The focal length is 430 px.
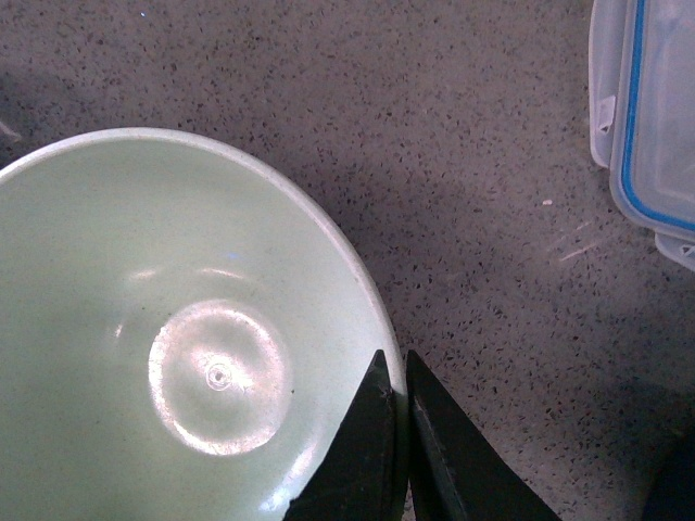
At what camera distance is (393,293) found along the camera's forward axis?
0.623 ft

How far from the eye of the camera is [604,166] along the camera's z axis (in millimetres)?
203

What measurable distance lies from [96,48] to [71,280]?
0.14m

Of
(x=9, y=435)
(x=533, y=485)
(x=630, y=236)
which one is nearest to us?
(x=9, y=435)

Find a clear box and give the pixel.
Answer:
(652,130)

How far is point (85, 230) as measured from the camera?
0.408 ft

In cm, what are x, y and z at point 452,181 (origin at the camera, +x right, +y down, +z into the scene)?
(5.0, -4.0, 20.6)

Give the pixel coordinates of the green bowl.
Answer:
[164, 327]

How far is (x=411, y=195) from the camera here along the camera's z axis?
20.3 cm

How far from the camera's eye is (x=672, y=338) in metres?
0.19

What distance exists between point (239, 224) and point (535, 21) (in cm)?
21.1

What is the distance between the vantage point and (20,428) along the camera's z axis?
5.03 inches

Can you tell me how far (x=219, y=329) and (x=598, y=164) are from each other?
19.4 cm

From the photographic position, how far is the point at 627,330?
0.631 feet

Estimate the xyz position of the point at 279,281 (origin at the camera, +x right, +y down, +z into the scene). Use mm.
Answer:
(-22, 5, 136)

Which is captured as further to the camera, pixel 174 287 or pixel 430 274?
pixel 430 274

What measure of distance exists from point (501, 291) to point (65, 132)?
0.698 ft

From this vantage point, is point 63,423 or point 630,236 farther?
point 630,236

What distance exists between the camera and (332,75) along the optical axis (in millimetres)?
216
